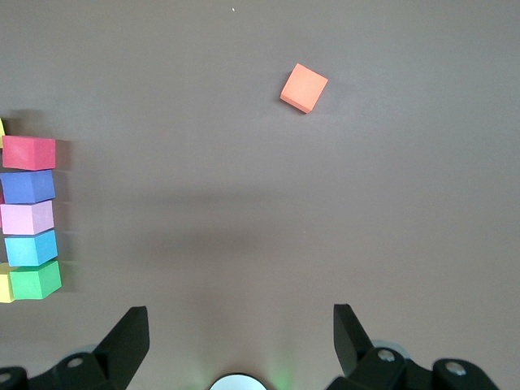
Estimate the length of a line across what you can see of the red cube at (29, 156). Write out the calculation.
Physical size: about 6.2 cm
Edge pixels: (29, 136), (29, 170)
Apparent size = 170 - 136 = 34 px
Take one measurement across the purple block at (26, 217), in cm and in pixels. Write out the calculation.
Physical size: about 5.8 cm
Edge pixels: (26, 205), (28, 234)
Apparent size = sqrt((28 - 26)^2 + (234 - 205)^2) = 29 px
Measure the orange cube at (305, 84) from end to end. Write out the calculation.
Physical size: about 6.5 cm
Edge pixels: (294, 106), (312, 71)
Apparent size = sqrt((312 - 294)^2 + (106 - 71)^2) = 39 px
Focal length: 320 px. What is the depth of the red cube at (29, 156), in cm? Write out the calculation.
Distance from the camera = focal length * physical size / apparent size = 320 * 6.2 / 34 = 58.4 cm
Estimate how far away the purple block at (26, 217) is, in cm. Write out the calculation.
Distance from the camera = focal length * physical size / apparent size = 320 * 5.8 / 29 = 64.0 cm
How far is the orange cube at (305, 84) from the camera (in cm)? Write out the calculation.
Distance from the camera = focal length * physical size / apparent size = 320 * 6.5 / 39 = 53.3 cm
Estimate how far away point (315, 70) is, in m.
0.598
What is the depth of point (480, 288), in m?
0.660
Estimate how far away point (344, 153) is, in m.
0.623
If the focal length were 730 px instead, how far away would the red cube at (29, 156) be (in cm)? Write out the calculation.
Distance from the camera = focal length * physical size / apparent size = 730 * 6.2 / 34 = 133.1 cm
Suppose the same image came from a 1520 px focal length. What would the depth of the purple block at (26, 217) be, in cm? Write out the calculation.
Distance from the camera = focal length * physical size / apparent size = 1520 * 5.8 / 29 = 304.0 cm
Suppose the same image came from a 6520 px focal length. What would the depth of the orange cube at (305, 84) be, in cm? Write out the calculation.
Distance from the camera = focal length * physical size / apparent size = 6520 * 6.5 / 39 = 1086.7 cm
